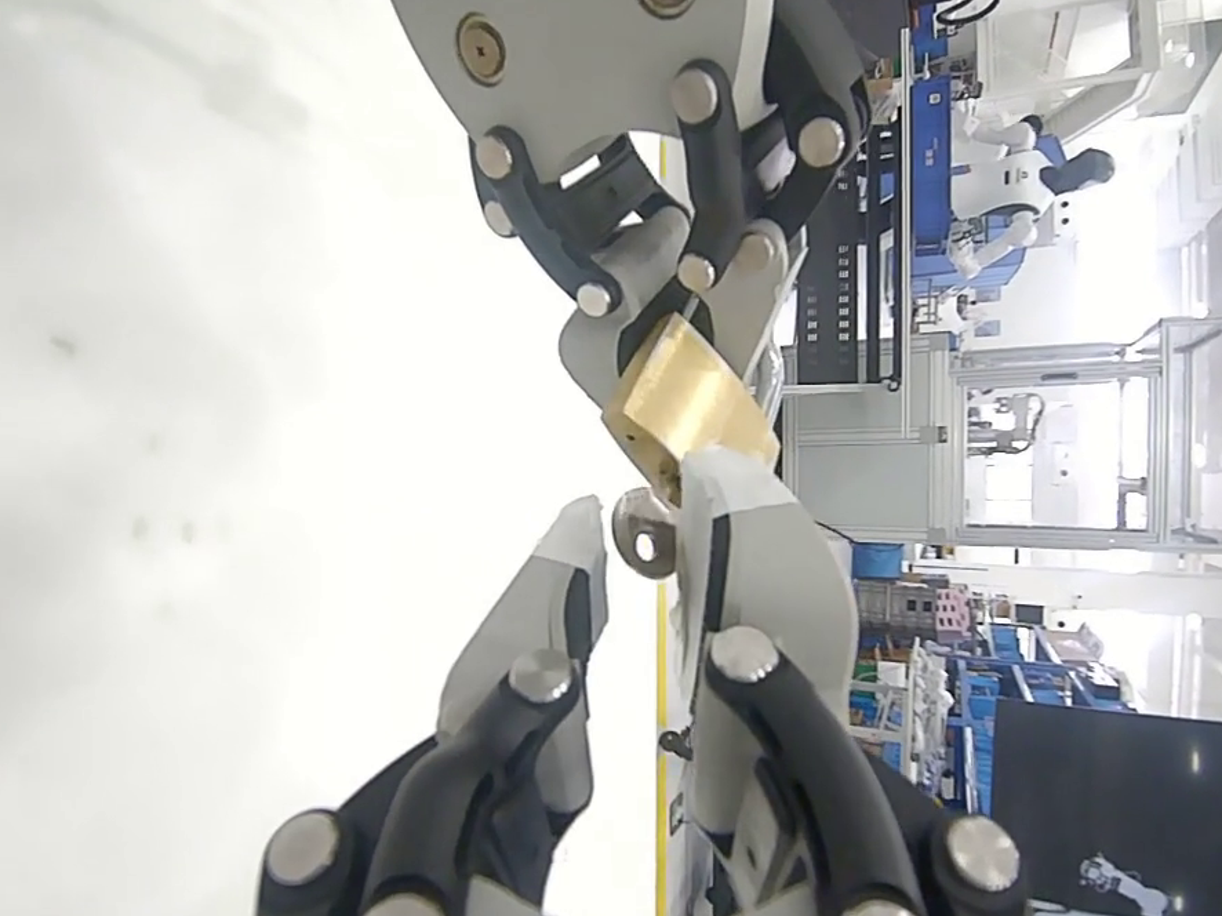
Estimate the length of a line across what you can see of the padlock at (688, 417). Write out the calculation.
Actual size ≈ 3.2 cm
Opposite edges: (635, 462), (737, 377)
Size in the image = √((737 − 635)² + (462 − 377)²) = 133 px
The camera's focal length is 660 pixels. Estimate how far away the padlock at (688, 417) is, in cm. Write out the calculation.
Distance from the camera = focal length × actual size ÷ size in the image = 660 × 3.2 ÷ 133 = 15.9 cm
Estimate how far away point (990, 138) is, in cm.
304.7
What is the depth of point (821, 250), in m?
2.689
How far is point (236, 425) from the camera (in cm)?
25.0
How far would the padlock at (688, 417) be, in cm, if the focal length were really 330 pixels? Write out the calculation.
Distance from the camera = focal length × actual size ÷ size in the image = 330 × 3.2 ÷ 133 = 7.9 cm
